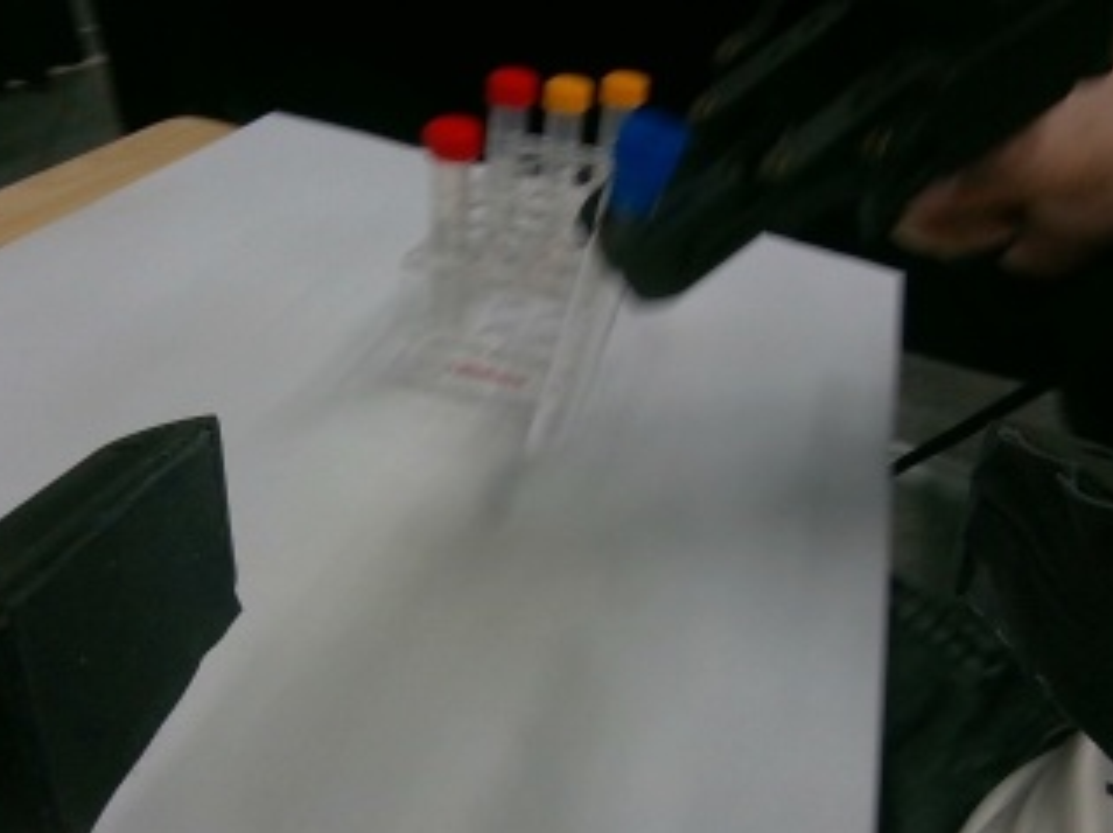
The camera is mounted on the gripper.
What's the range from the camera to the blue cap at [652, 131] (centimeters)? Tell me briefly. Looking through the camera, the blue cap at [652, 131] is about 18 cm away.
